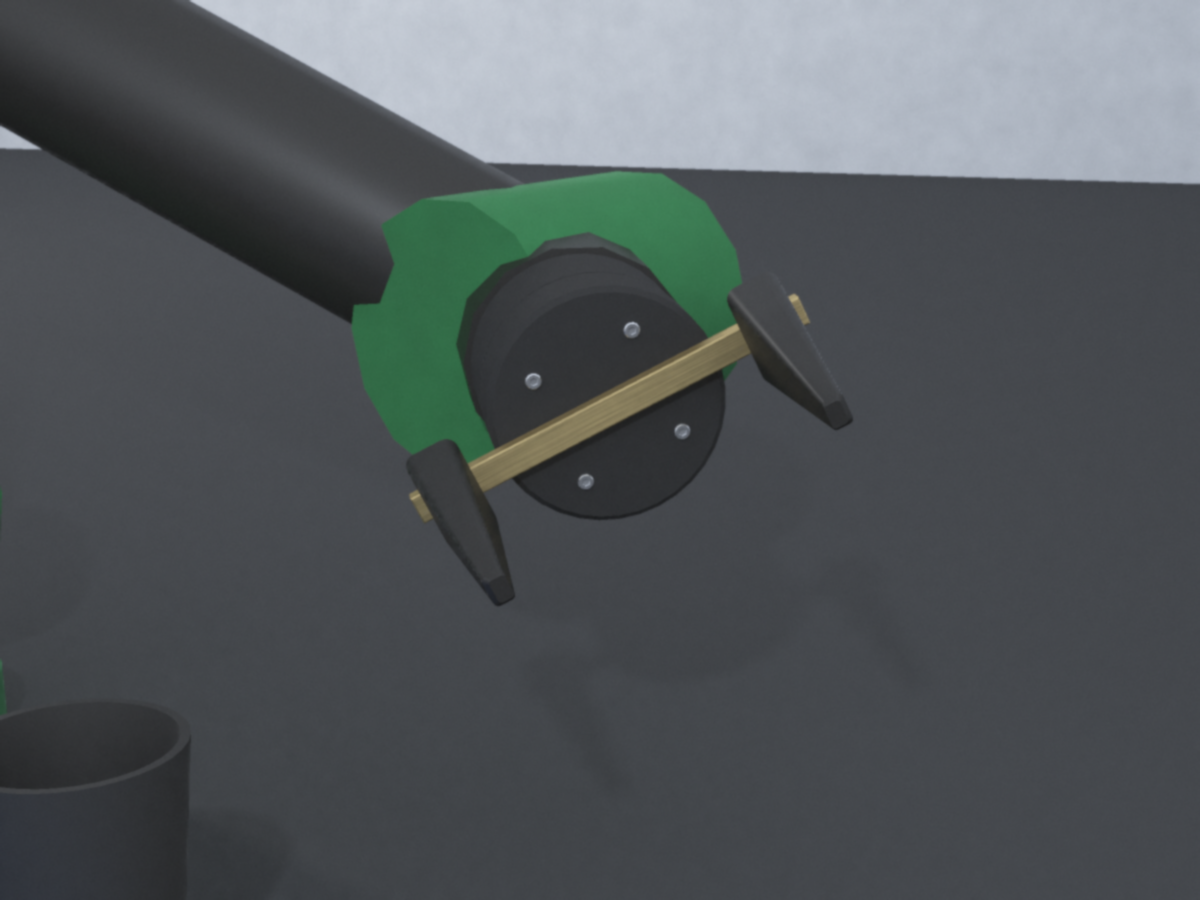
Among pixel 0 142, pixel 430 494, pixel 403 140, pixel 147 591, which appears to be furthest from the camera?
pixel 0 142

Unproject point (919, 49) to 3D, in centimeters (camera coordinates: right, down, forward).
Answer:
(51.5, -64.6, 298.1)

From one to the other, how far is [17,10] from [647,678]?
1.313 ft

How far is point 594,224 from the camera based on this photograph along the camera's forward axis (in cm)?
66.2

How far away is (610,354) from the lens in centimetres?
56.8

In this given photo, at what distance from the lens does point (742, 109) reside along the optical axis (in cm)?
313.8

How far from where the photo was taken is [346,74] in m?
3.469

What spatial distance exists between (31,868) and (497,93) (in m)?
2.937

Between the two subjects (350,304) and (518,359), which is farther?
(350,304)

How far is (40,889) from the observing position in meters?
0.502

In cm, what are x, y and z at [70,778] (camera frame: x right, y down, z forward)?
(-16.0, 9.9, 55.7)

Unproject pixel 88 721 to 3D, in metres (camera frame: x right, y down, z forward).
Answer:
(-0.154, 0.082, 0.556)

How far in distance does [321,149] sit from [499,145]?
2.721 metres

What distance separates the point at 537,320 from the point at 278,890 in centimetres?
24.3

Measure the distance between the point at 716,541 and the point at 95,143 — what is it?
0.486 meters

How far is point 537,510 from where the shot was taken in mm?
1140

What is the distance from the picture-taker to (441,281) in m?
0.657

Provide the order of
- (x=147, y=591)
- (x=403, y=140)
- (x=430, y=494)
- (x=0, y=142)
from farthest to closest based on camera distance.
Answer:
1. (x=0, y=142)
2. (x=147, y=591)
3. (x=403, y=140)
4. (x=430, y=494)

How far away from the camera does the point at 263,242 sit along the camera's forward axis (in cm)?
68.7

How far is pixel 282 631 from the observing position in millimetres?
934

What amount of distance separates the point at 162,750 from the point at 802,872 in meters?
0.247
